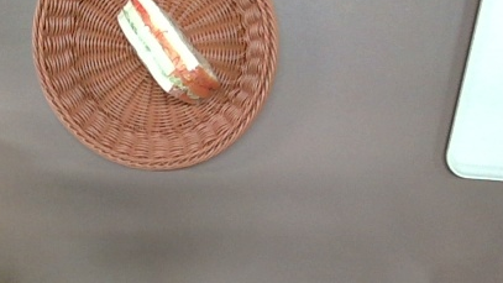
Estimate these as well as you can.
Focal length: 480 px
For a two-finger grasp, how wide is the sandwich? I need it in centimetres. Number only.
5

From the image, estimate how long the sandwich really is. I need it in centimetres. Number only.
14

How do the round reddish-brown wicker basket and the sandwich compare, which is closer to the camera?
sandwich

